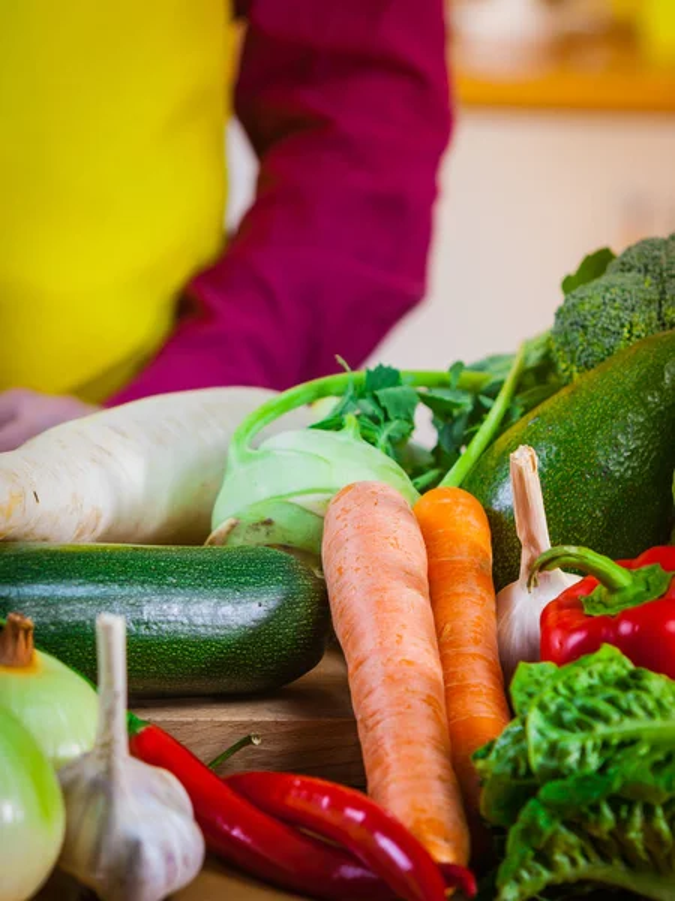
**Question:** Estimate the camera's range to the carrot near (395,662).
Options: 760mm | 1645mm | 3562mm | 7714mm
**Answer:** 760mm

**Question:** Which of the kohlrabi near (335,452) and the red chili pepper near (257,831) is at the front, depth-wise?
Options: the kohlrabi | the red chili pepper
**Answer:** the red chili pepper

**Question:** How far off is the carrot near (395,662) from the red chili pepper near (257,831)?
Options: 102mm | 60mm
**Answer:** 102mm

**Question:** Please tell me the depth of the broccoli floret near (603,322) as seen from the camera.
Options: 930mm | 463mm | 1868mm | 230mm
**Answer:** 930mm

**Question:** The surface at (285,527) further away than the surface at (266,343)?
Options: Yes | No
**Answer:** No

